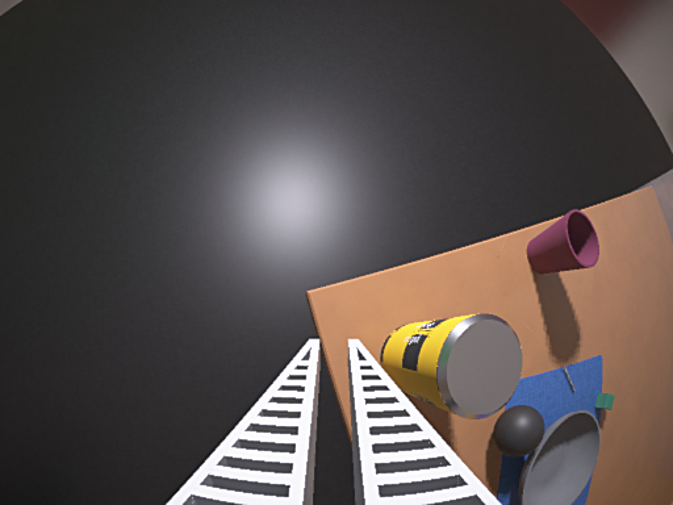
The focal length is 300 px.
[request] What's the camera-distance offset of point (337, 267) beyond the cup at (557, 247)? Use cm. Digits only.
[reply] 66.0
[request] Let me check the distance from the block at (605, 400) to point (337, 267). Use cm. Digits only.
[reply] 77.2
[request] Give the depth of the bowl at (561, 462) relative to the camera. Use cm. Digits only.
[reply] 25.0
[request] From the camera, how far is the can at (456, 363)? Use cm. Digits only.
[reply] 15.3
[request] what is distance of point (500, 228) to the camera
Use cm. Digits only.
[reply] 106.0
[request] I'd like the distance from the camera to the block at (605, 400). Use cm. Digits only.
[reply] 26.7
